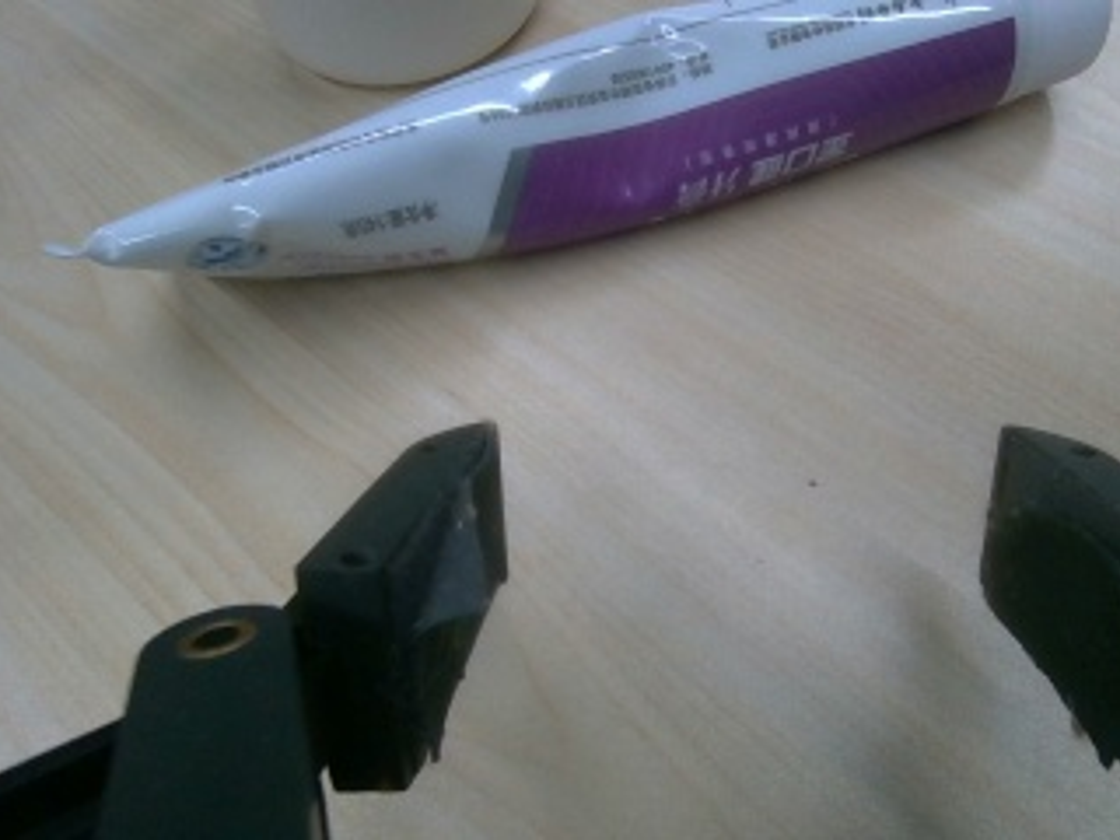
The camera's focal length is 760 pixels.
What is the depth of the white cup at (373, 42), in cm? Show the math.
Actual size ≈ 5.3 cm
Endpoints: (278, 42), (502, 42)
Size in the image = 502 − 278 = 224 px
Distance = focal length × actual size / size in the image = 760 × 5.3 / 224 = 18.0 cm
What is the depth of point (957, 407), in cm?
13.6
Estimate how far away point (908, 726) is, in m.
0.11
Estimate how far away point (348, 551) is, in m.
0.07
